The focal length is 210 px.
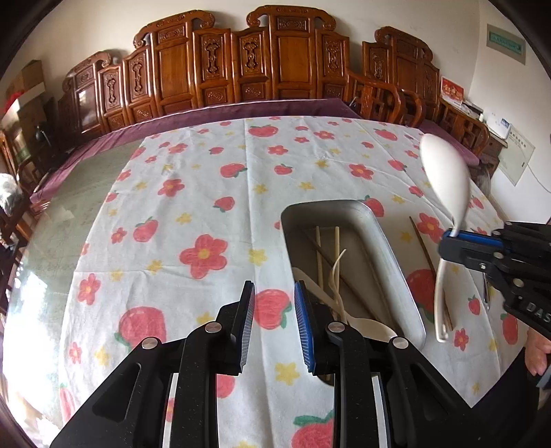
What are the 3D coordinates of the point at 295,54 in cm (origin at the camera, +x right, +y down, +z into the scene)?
(11.5, -102.7, 88.6)

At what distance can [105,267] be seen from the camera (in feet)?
0.841

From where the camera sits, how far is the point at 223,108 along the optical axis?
958 mm

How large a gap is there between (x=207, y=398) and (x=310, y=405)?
181 millimetres

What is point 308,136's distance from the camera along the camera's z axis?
49.5cm

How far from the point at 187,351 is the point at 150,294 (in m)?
0.222

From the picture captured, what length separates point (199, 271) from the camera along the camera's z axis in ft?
0.857

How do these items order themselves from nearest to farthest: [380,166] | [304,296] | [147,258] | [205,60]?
[304,296] < [147,258] < [380,166] < [205,60]

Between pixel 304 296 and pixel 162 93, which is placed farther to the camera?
pixel 162 93

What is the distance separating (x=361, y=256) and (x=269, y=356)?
0.178 metres

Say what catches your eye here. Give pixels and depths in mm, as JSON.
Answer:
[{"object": "metal tray", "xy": [393, 263], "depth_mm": 212}]

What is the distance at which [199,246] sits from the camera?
0.937 ft

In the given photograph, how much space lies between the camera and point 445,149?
0.093 meters

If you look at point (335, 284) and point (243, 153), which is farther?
point (243, 153)

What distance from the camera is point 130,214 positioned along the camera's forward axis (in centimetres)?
32.9

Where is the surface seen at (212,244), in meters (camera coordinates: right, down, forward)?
(-0.088, 0.015, 0.288)

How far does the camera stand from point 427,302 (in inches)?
8.93

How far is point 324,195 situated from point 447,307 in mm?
274
